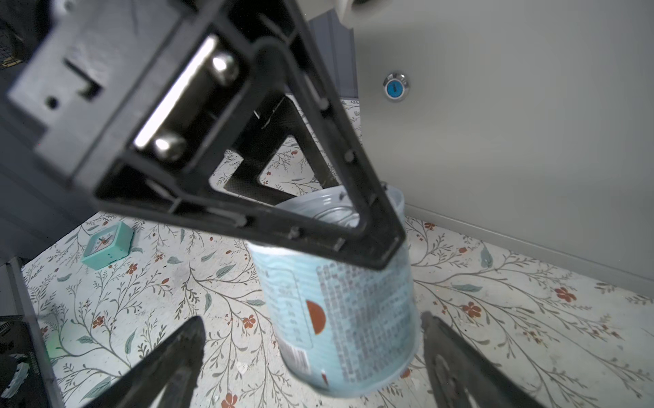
- Distance, please: fingertips to the pale-blue can. (Unit: meters) Number only.
= 0.024
